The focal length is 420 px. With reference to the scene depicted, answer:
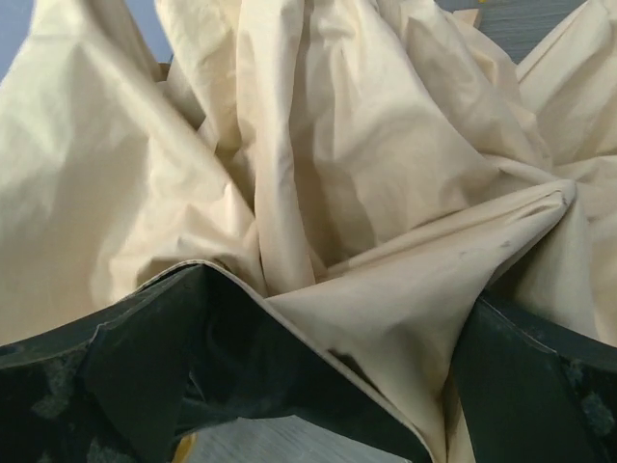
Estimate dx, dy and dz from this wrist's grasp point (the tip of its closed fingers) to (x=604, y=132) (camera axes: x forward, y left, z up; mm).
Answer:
(96, -177, 78)

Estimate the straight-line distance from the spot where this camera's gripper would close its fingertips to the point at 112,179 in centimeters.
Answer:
8.4

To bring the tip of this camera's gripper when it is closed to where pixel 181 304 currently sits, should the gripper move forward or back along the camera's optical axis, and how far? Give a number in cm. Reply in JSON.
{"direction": "back", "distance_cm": 2.2}

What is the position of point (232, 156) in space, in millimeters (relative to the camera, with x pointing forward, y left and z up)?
(141, 25, 25)

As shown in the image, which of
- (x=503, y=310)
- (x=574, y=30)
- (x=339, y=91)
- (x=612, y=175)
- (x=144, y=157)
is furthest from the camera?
(x=612, y=175)

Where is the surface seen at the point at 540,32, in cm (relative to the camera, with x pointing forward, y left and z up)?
(34.8, -20.1, 17.2)

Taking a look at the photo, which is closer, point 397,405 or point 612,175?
point 397,405

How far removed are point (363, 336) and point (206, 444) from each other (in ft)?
1.321

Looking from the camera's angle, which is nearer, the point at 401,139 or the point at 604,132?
the point at 401,139

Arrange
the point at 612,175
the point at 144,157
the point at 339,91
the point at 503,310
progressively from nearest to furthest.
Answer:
the point at 503,310 → the point at 339,91 → the point at 144,157 → the point at 612,175

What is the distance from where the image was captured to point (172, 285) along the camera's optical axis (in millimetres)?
121

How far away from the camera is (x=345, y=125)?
12.2 centimetres

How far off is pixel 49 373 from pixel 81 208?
102mm

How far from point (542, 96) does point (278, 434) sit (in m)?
0.352

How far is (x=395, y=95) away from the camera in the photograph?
0.376 ft

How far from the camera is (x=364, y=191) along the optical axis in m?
0.127

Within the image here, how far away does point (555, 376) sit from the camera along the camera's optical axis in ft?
0.236

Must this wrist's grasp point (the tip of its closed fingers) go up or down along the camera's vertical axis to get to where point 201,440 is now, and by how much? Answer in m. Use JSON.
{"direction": "down", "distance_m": 0.203}

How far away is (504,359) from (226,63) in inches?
4.70

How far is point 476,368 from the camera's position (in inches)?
4.34

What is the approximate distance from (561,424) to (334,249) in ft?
0.268

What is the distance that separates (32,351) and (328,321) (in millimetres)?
62

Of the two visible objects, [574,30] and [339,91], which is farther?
[574,30]

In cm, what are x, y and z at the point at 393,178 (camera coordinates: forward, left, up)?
(12.2, -2.5, 1.6)

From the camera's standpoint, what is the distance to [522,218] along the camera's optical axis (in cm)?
10.3

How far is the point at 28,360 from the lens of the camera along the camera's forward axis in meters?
0.070

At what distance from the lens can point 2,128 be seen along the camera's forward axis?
0.499ft
